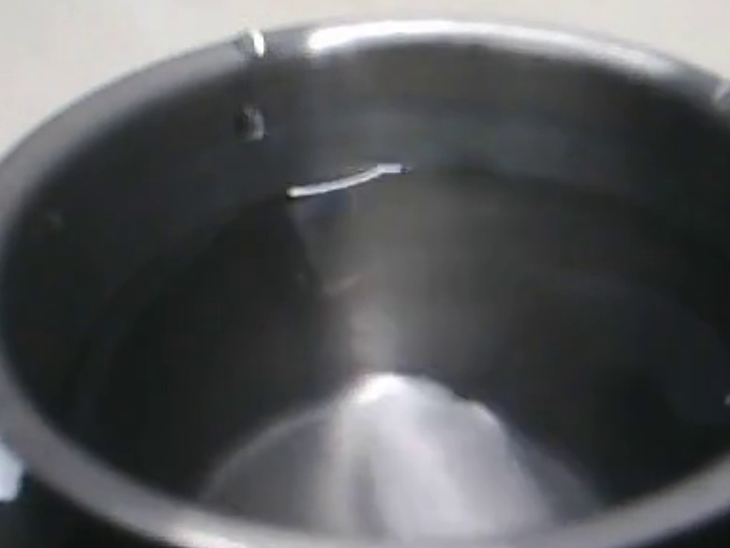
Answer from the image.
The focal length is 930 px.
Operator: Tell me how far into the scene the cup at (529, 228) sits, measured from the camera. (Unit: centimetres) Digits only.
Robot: 13.2
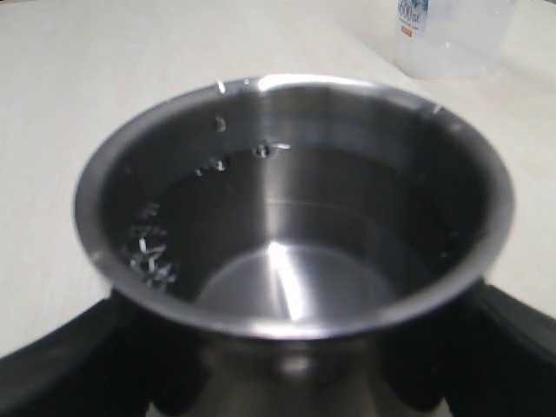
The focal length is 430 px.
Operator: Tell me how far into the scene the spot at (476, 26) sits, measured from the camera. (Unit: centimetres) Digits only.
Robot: 27.8
